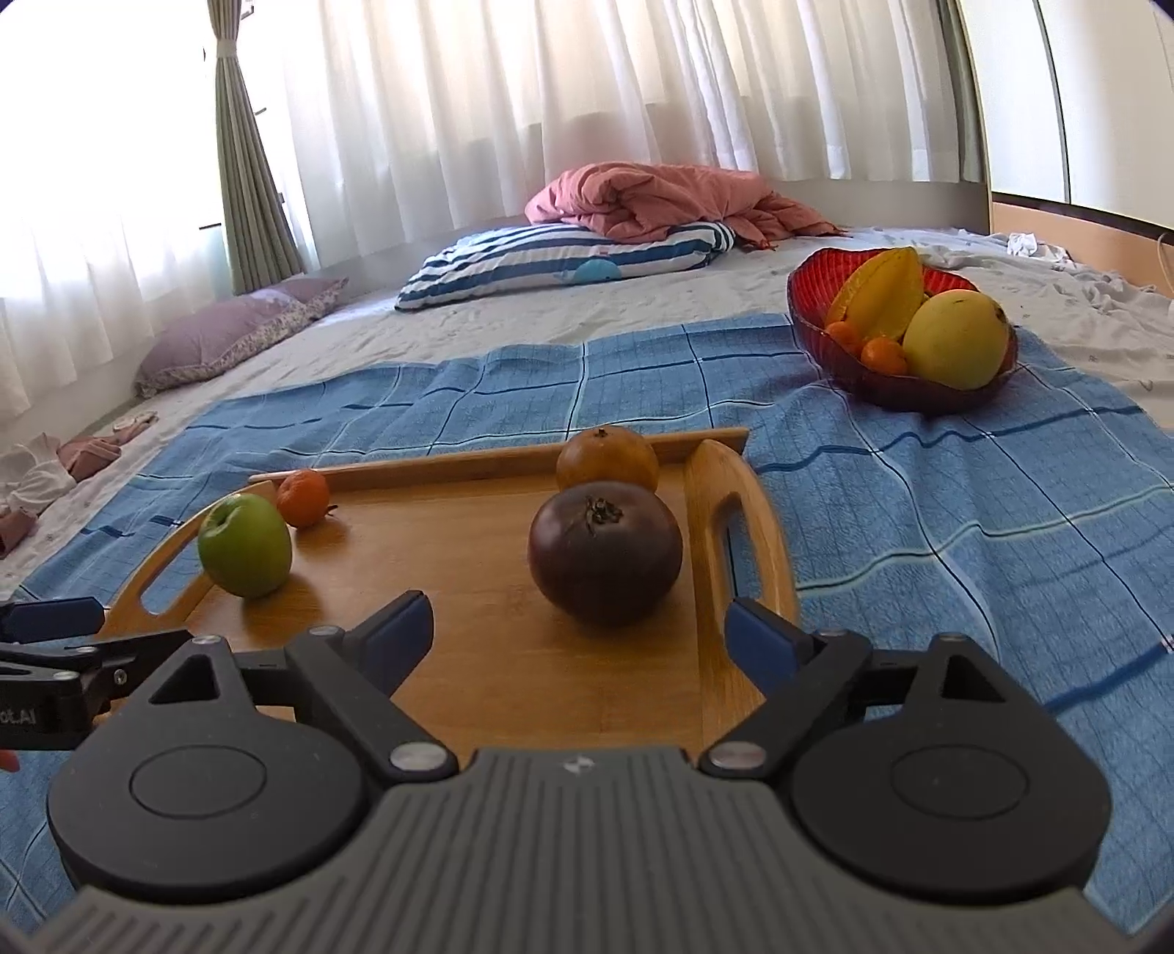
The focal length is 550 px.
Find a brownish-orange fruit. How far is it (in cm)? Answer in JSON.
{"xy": [608, 456], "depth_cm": 27.3}
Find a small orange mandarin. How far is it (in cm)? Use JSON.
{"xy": [304, 497], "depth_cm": 32.8}
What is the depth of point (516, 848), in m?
0.043
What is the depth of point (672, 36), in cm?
119.3
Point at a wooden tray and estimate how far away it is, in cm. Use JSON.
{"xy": [483, 660], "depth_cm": 21.8}
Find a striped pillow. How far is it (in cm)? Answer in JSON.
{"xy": [565, 257], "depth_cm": 101.7}
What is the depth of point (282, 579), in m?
0.275
